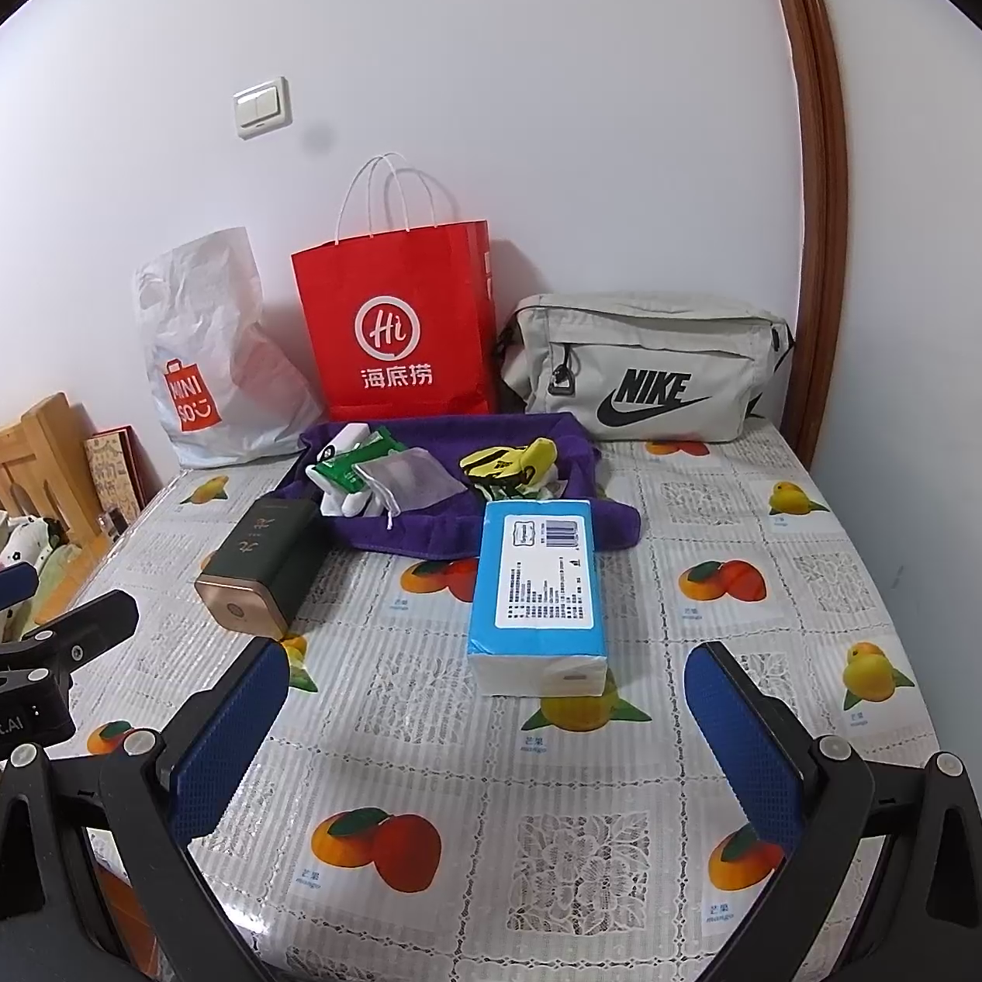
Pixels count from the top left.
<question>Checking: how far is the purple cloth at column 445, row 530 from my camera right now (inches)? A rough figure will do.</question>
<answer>17</answer>
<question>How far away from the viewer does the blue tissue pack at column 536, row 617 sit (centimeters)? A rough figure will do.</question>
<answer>31</answer>
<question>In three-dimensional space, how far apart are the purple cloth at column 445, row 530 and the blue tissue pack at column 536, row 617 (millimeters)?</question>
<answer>149</answer>
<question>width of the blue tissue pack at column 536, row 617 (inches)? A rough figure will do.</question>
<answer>3</answer>
